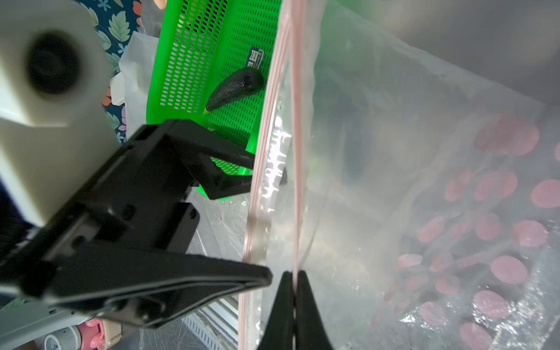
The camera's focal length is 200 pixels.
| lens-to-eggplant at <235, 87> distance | 0.333 m |
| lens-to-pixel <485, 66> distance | 0.212 m |
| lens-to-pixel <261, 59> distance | 0.354 m |
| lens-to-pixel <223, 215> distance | 0.418 m |
